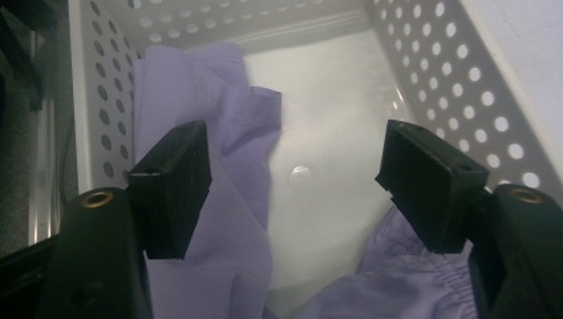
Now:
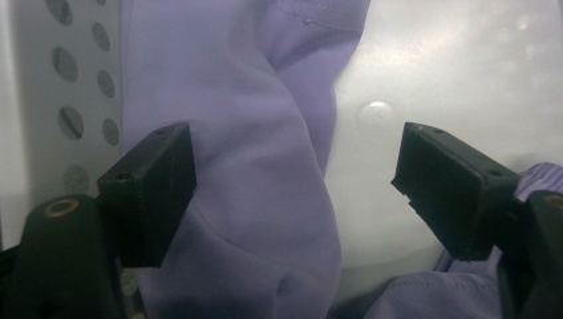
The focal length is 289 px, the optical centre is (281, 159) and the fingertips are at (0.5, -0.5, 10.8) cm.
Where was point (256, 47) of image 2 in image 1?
[213, 142]
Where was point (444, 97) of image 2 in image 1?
[343, 158]
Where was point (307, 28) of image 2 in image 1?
[242, 128]
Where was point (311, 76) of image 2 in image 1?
[249, 156]
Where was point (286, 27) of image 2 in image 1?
[230, 128]
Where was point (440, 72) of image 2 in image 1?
[337, 143]
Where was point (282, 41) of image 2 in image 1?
[228, 137]
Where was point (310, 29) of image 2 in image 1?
[244, 129]
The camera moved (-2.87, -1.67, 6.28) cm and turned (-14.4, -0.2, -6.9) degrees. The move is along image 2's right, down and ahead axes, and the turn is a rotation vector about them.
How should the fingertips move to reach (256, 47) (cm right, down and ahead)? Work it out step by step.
In image 1: (213, 142)
Lens distortion: small
Corrected for the turn = (213, 142) rotated by (14.4, 0.2, 6.9) degrees = (218, 58)
Disparity in x = 218 - 256 = -38 px
Pixels from centre = 218 - 281 = -63 px
Depth = (focal length * move right - pixels from centre * move ahead) / disparity = (289 * (-2.87) - (-63) * 6.28) / (-38) = (-829.43 - (-395.64)) / (-38) = -433.79 / (-38) = 11.4 cm
Right of the camera = (x - centre x) * depth / focal length = (256 - 281) * 11.4 / 289 = -1.0 cm
Down from the camera = (y - centre y) * depth / focal length = (47 - 159) * 11.4 / 289 = -4.4 cm
From the fingertips = (right, down, depth) - fingertips = (-1.0, -4.4, 11.4) - (0.5, -0.5, 10.8) = (-1.5, -3.9, 0.6) cm
Between the fingers? no
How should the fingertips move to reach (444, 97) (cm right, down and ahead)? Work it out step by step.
In image 1: (343, 158)
Lens distortion: small
Corrected for the turn = (343, 158) rotated by (14.4, 0.2, 6.9) degrees = (350, 92)
Disparity in x = 350 - 444 = -94 px
Pixels from centre = 350 - 281 = 69 px
Depth = (focal length * move right - pixels from centre * move ahead) / disparity = (289 * (-2.87) - 69 * 6.28) / (-94) = (-829.43 - 433.32) / (-94) = -1262.75 / (-94) = 13.4 cm
Right of the camera = (x - centre x) * depth / focal length = (444 - 281) * 13.4 / 289 = 7.6 cm
Down from the camera = (y - centre y) * depth / focal length = (97 - 159) * 13.4 / 289 = -2.9 cm
From the fingertips = (right, down, depth) - fingertips = (7.6, -2.9, 13.4) - (0.5, -0.5, 10.8) = (7.1, -2.4, 2.6) cm
Between the fingers? no
